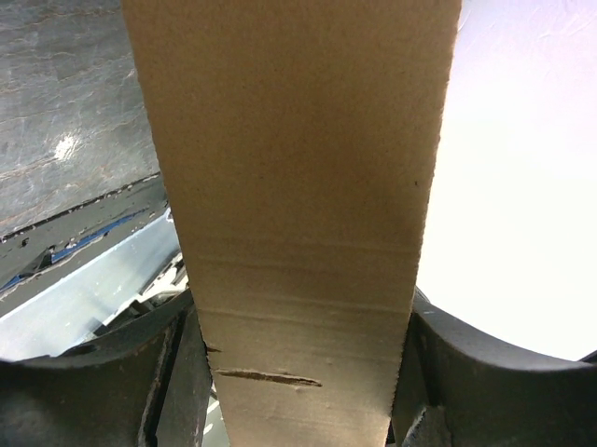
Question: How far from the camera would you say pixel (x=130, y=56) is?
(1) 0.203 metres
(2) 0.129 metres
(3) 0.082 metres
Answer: 1

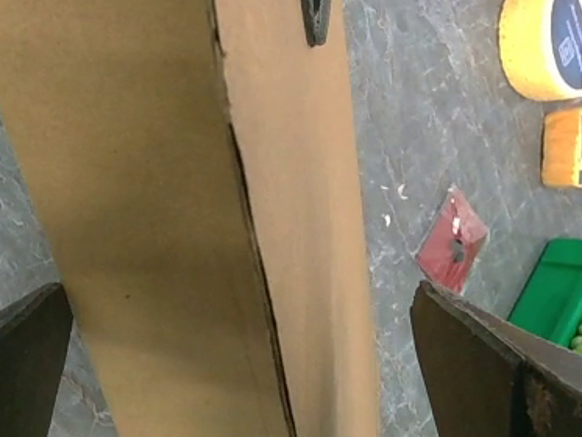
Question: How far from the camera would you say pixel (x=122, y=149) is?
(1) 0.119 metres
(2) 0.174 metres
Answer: 1

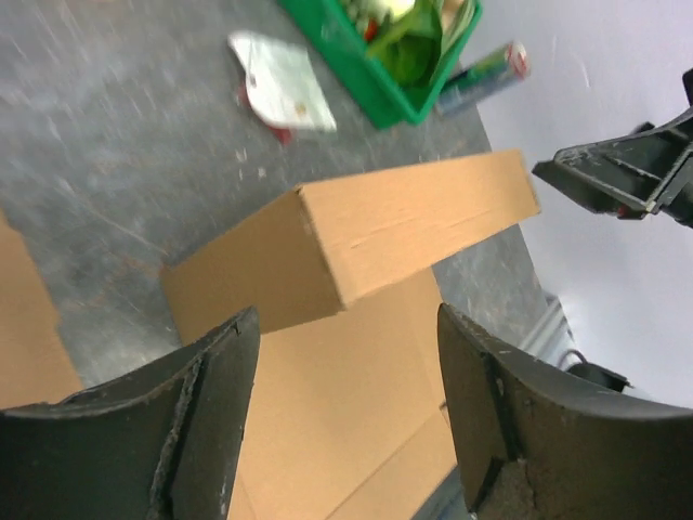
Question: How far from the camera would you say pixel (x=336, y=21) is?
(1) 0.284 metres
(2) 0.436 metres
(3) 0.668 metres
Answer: 2

